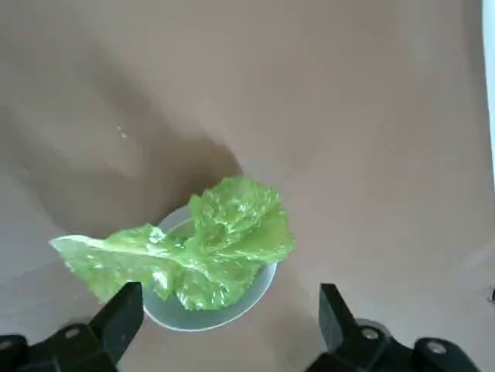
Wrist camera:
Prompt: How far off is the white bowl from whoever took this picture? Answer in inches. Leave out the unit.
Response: 9.8

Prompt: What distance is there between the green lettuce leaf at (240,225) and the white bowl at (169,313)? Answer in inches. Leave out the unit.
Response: 4.6

